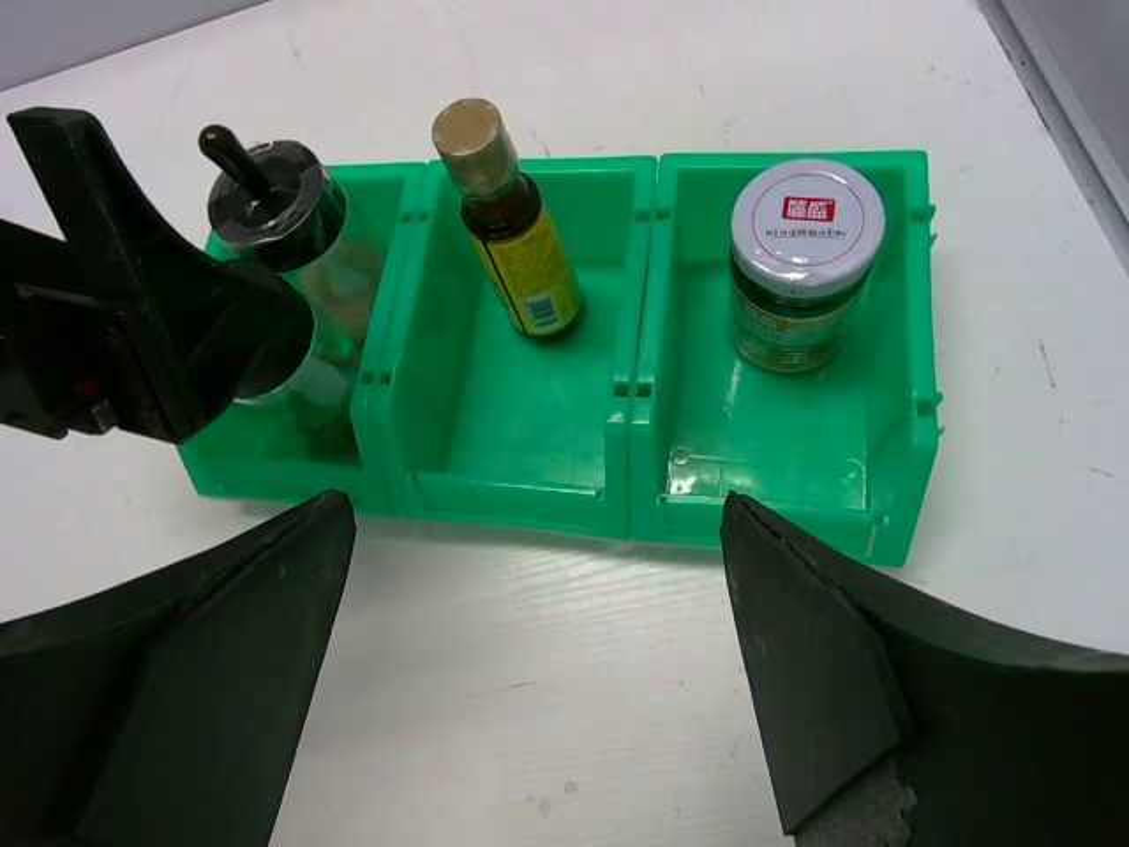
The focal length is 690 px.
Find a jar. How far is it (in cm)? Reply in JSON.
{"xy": [808, 219], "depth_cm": 28.2}
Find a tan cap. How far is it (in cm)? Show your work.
Pixel: (471, 142)
Opposite edges: (445, 162), (506, 132)
Apparent size = √((506 - 445)² + (162 - 132)²) = 68 px
True size ≈ 2.6 cm
Distance = focal length × true size / apparent size = 690 × 2.6 / 68 = 26.4 cm
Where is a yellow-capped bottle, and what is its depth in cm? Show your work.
Pixel: (507, 219)
Opposite edges: (471, 234), (542, 202)
Apparent size = √((542 - 471)² + (234 - 202)²) = 78 px
True size ≈ 3.4 cm
Distance = focal length × true size / apparent size = 690 × 3.4 / 78 = 30.1 cm
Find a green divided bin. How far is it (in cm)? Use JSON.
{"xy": [613, 431], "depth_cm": 29.5}
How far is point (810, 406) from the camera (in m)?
0.354
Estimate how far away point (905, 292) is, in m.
0.287
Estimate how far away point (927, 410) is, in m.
0.269
